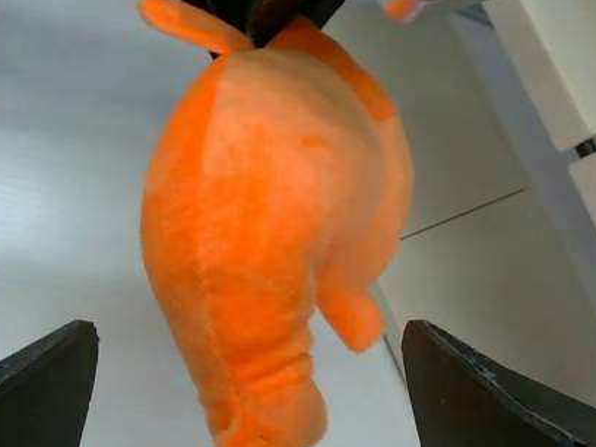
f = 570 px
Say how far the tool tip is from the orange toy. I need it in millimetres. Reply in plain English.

Estimated at 38 mm.

